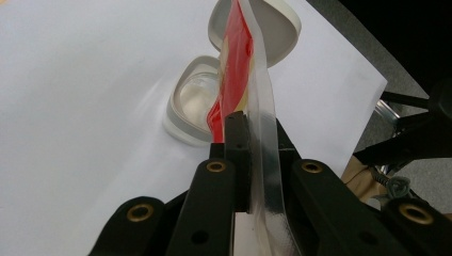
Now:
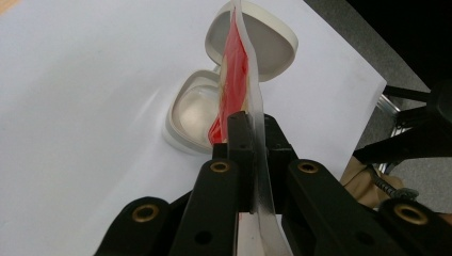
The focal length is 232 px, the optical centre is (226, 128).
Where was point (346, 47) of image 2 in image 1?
[347, 46]
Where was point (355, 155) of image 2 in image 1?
[355, 155]
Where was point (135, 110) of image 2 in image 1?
[136, 100]
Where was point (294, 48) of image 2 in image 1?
[297, 30]
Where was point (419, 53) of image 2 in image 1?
[418, 60]
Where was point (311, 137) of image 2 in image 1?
[312, 133]
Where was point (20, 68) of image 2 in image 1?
[22, 54]
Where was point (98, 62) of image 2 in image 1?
[100, 51]
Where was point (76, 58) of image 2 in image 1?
[78, 46]
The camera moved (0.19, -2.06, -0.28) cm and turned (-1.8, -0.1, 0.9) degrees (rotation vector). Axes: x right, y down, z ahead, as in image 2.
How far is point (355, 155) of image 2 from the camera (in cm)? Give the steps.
Same point in image 1: (355, 155)
Lens distortion: small
With the camera's turn undone = (355, 155) rotated by (1.8, 0.1, -0.9) degrees = (355, 146)
Parallax in y = 146 - 155 = -9 px, too small to triangulate
Estimated depth ≈ 58.2 cm
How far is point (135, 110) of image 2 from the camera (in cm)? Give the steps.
Same point in image 1: (136, 100)
Lens distortion: small
With the camera's turn undone = (136, 100) rotated by (1.8, 0.1, -0.9) degrees = (136, 94)
Parallax in y = 94 - 110 = -16 px
Pixels from centre = 94 - 128 = -34 px
Depth = (focal length · move down - pixels from centre · move ahead) / parallax = (232 · (-2.06) - (-34) · (-0.28)) / (-16) = (-477.92 - 9.52) / (-16) = -487.44 / (-16) = 30.5 cm
